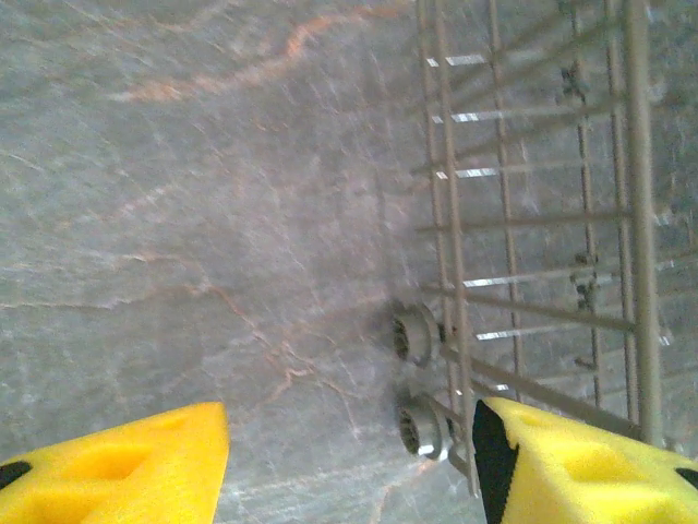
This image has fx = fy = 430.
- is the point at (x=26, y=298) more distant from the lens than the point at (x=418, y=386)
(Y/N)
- N
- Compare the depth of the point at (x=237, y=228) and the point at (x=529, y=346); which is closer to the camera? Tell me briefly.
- The point at (x=237, y=228) is closer.
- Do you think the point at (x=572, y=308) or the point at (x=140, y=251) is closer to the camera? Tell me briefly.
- The point at (x=140, y=251) is the nearer one.
